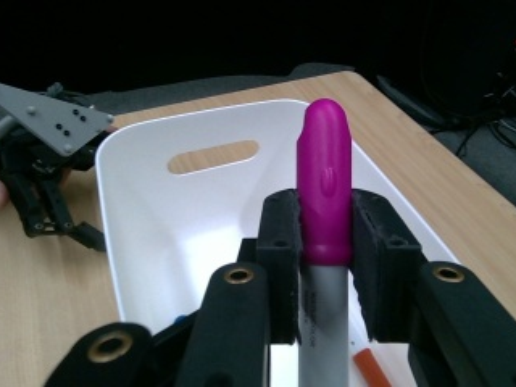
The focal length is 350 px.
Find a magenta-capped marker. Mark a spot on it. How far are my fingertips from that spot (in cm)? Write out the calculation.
Where the fingertips would meet: pixel (322, 220), depth ≈ 11.2 cm
Magenta-capped marker: pixel (324, 141), depth ≈ 10.6 cm
Ahead = object depth − fingertip depth = 10.6 − 11.2 = -0.6 cm
Right of the fingertips ≈ 0.0 cm
Down from the fingertips ≈ -2.4 cm
Distance = √(ahead² + right² + down²) = √((-0.6)² + 0.0² + (-2.4)²) = 2.5 cm
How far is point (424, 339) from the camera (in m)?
0.069
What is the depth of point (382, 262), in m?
0.073
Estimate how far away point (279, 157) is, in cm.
33.8
